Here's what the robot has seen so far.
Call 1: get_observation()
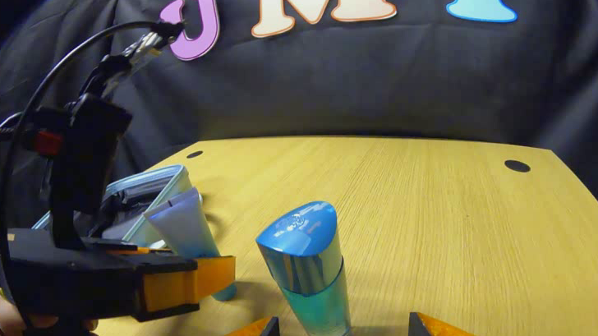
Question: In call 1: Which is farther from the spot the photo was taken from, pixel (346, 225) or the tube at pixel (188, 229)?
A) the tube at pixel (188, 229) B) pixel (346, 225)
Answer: B) pixel (346, 225)

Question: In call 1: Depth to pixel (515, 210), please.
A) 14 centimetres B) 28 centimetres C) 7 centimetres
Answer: B) 28 centimetres

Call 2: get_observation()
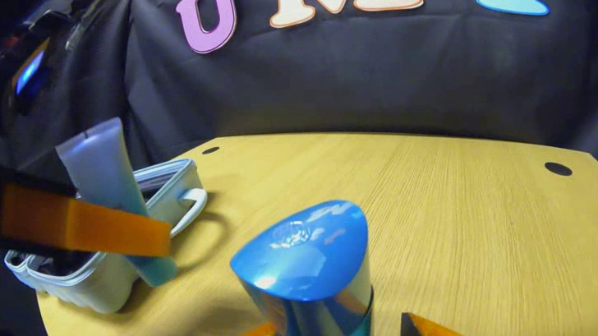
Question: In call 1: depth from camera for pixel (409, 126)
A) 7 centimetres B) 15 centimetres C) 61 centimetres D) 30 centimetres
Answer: C) 61 centimetres

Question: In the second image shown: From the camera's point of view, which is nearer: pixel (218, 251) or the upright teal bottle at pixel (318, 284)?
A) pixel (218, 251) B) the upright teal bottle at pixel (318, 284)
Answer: B) the upright teal bottle at pixel (318, 284)

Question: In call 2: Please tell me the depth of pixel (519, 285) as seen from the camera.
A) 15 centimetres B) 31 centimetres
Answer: A) 15 centimetres

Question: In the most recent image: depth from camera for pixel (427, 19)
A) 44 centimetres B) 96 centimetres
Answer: A) 44 centimetres

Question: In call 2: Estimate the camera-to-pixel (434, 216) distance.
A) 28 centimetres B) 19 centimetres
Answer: A) 28 centimetres

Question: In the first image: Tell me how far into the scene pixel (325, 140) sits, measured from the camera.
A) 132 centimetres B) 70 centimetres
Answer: B) 70 centimetres

